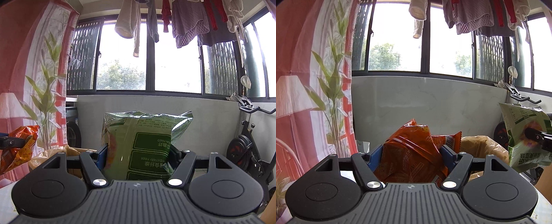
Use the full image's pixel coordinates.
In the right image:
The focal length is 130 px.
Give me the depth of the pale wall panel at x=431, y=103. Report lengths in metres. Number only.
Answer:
1.51
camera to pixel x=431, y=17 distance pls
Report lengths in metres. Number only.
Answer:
1.38
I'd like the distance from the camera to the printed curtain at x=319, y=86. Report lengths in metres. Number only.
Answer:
0.42
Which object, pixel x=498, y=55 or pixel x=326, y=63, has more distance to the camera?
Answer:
pixel x=498, y=55
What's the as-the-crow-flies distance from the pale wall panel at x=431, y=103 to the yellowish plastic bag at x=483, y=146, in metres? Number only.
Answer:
1.16
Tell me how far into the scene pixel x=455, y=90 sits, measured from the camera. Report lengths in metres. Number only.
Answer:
1.51
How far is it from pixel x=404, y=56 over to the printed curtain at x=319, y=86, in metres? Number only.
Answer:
1.27
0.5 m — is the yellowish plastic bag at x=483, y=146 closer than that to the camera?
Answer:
yes
